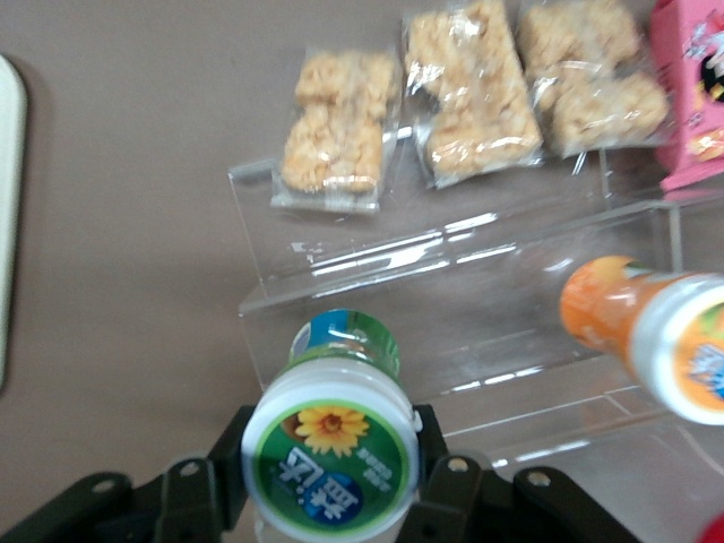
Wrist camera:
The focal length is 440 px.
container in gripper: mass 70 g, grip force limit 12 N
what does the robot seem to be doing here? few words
Picking or placing a small container
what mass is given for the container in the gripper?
70 g
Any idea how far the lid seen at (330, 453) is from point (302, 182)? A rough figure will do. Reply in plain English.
The distance of the lid seen at (330, 453) from point (302, 182) is about 17 cm.
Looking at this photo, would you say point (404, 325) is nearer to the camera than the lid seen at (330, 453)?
no
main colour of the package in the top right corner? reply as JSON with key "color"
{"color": "pink"}
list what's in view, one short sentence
Two white-capped plastic containers, three clear-wrapped crispy snacks, a pink package, a clear stepped stand and a black gripper.
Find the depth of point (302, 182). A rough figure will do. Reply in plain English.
Point (302, 182) appears at a camera distance of 26 cm.
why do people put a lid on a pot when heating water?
It traps heat and steam so the water boils faster.
